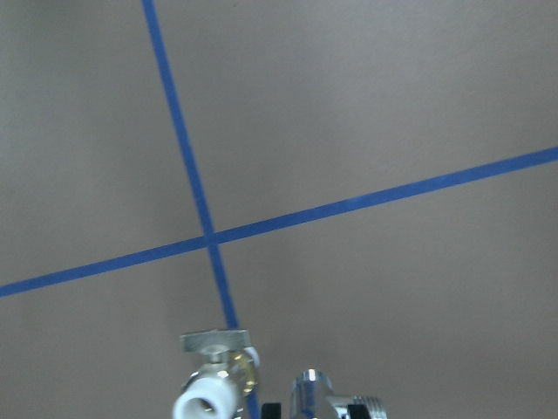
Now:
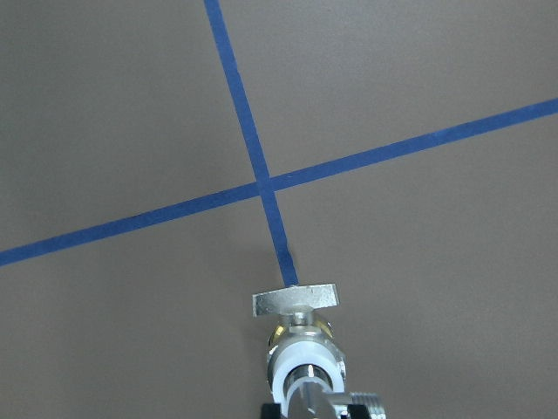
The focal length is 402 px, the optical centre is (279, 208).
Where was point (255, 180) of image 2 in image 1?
[202, 234]
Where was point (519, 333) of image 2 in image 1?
[425, 381]
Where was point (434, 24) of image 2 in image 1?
[358, 101]
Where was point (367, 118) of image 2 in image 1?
[296, 184]
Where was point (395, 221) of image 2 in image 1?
[318, 274]
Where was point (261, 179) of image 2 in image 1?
[208, 233]
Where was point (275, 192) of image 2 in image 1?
[220, 245]
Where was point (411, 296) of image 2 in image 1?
[329, 341]
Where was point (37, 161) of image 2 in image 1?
[36, 212]
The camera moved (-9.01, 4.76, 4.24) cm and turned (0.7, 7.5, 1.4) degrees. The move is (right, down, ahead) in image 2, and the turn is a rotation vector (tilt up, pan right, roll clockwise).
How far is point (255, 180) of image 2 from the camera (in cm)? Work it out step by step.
In image 1: (202, 234)
Lens distortion: small
With the camera's turn undone = (202, 234) rotated by (-0.7, -7.5, -1.4) degrees = (146, 243)
Disparity in x = 146 - 255 = -109 px
Pixels from centre = 146 - 279 = -133 px
Depth = (focal length · move right - pixels from centre · move ahead) / disparity = (402 · (-9.01) - (-133) · 4.24) / (-109) = (-3622.02 - (-563.92)) / (-109) = -3058.1 / (-109) = 28.1 cm
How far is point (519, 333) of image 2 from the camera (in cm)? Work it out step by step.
In image 1: (425, 381)
Lens distortion: small
With the camera's turn undone = (425, 381) rotated by (-0.7, -7.5, -1.4) degrees = (372, 377)
Disparity in x = 372 - 519 = -147 px
Pixels from centre = 372 - 279 = 93 px
Depth = (focal length · move right - pixels from centre · move ahead) / disparity = (402 · (-9.01) - 93 · 4.24) / (-147) = (-3622.02 - 394.32) / (-147) = -4016.34 / (-147) = 27.3 cm
